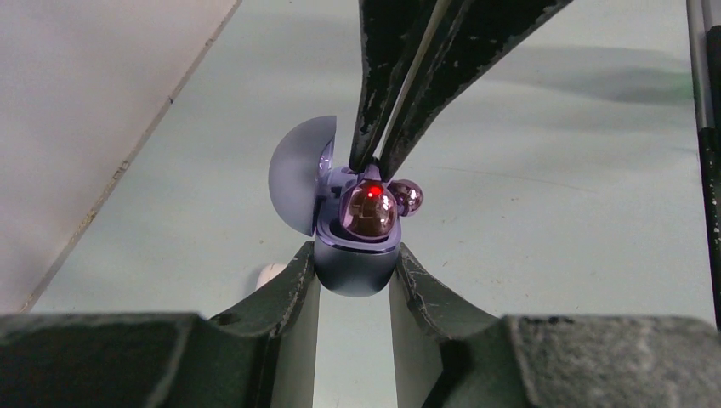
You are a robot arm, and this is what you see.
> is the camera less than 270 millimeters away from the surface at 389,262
yep
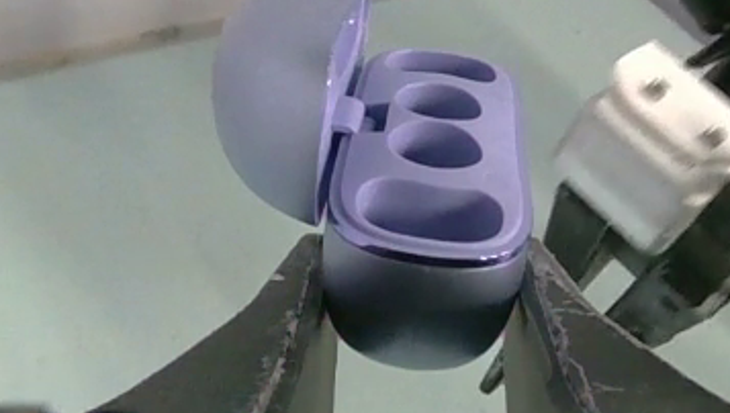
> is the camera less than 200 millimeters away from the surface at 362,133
yep
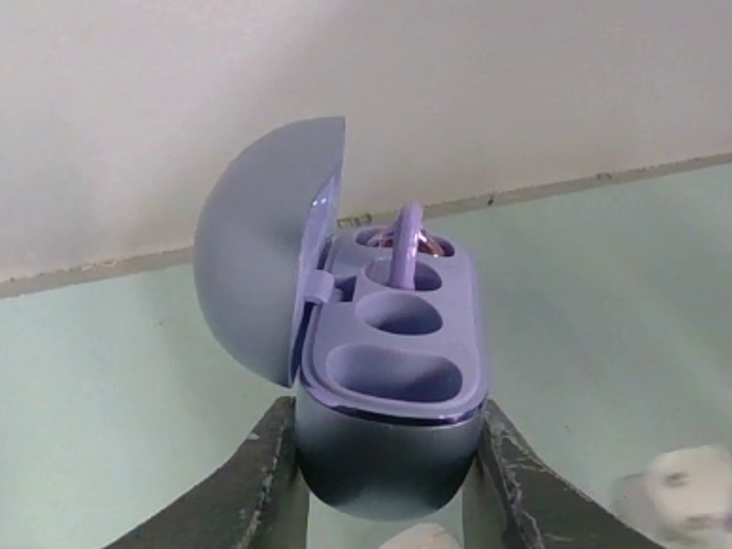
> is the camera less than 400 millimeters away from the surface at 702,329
nope
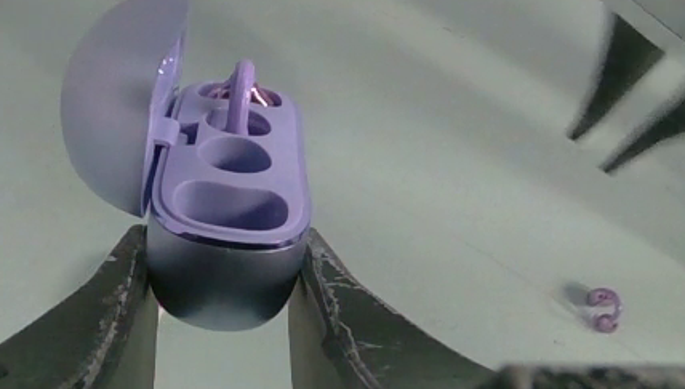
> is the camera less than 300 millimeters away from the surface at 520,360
nope
